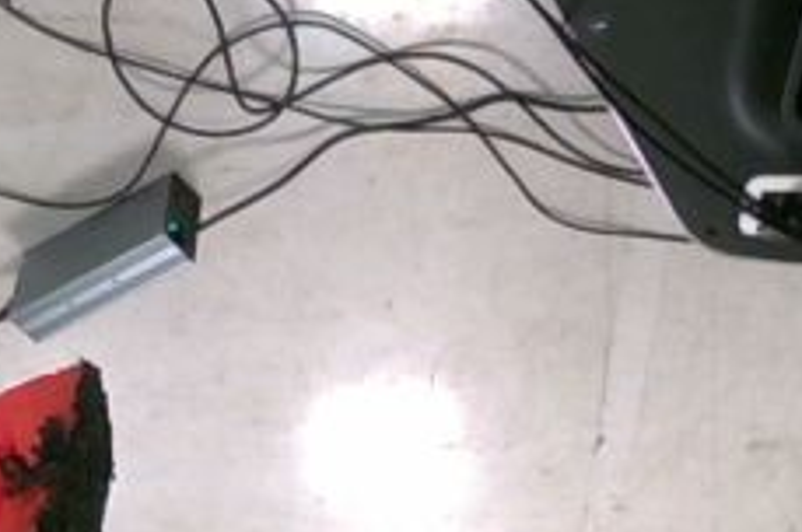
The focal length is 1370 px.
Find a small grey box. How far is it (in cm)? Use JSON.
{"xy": [138, 236], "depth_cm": 134.2}
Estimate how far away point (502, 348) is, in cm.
155.9
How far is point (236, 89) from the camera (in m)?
1.333
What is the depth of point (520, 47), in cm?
131.6
